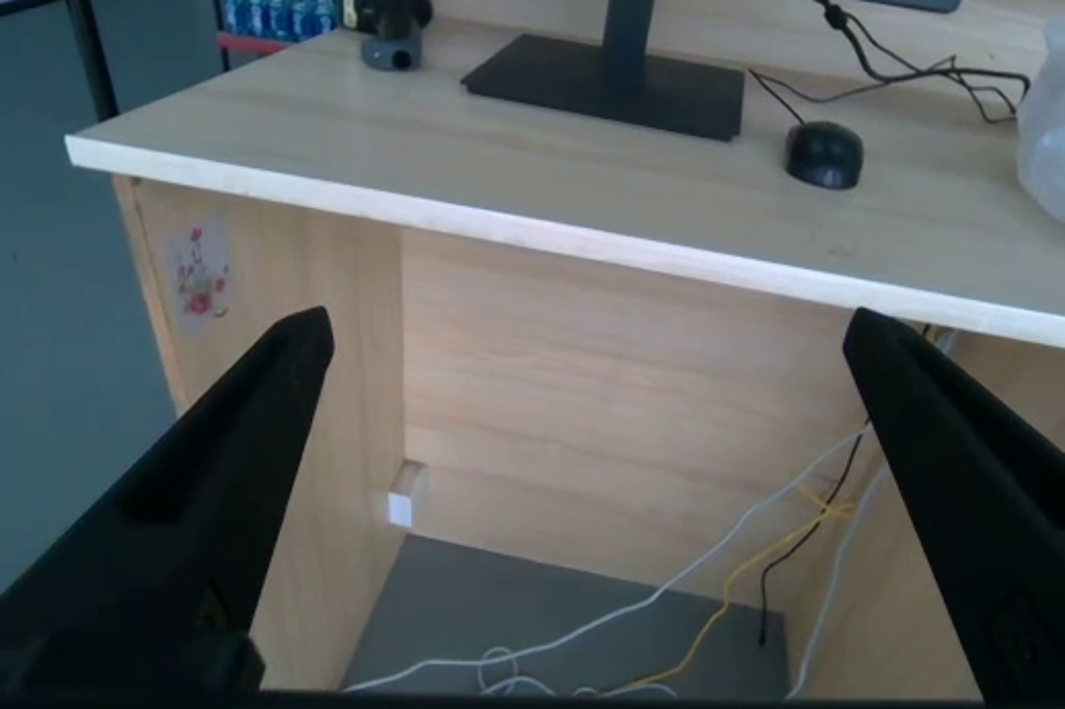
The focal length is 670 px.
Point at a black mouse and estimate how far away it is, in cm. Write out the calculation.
Location: (825, 148)
Edge pixels: (788, 155), (862, 155)
Span in the image = 862 - 788 = 74 px
True span: about 4.9 cm
Depth = focal length * true span / span in the image = 670 * 4.9 / 74 = 44.4 cm
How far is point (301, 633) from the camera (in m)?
0.847
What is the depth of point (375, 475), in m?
0.982
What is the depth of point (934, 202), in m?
0.447
